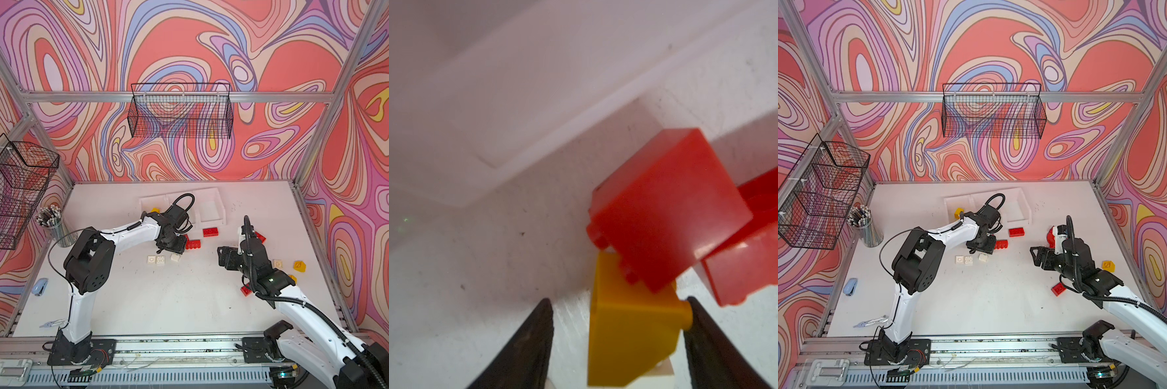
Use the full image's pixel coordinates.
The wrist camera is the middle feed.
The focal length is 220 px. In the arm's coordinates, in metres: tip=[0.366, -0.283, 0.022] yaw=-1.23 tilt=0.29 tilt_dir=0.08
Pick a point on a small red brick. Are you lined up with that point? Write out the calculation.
Small red brick: pixel (669, 205)
Where the gripper would land: (613, 315)
Gap right in the picture ≈ 0.015 m
Gap up in the picture ≈ 0.050 m
Picture right, in the arm's axes = (cos(yaw), sin(yaw)) = (cos(-1.23), sin(-1.23)) = (0.334, -0.942)
Picture up, in the arm's axes = (-sin(yaw), cos(yaw)) = (0.942, 0.334)
Move = gap right · picture right + gap up · picture up = 0.015 · (0.334, -0.942) + 0.050 · (0.942, 0.334) = (0.052, 0.003) m
New position = tip + move = (0.366, -0.283) + (0.052, 0.003) = (0.418, -0.280) m
Length of the move = √(0.052² + 0.003²) = 0.052 m
Lined up (within 0.02 m)? 0.052 ≥ 0.02, so no
